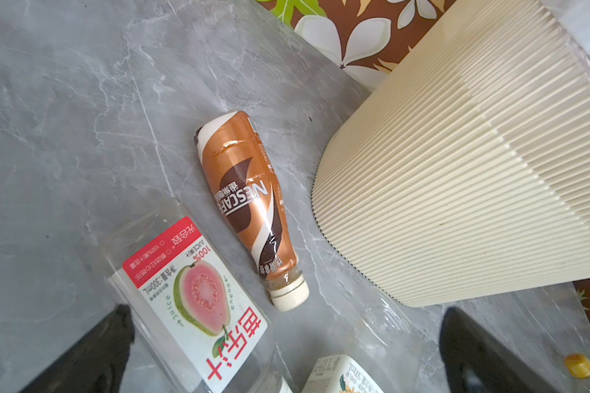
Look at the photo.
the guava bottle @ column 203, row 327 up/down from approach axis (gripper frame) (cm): down: 8.8
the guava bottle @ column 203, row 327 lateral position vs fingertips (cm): left: 4.9
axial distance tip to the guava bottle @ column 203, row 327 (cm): 6.3
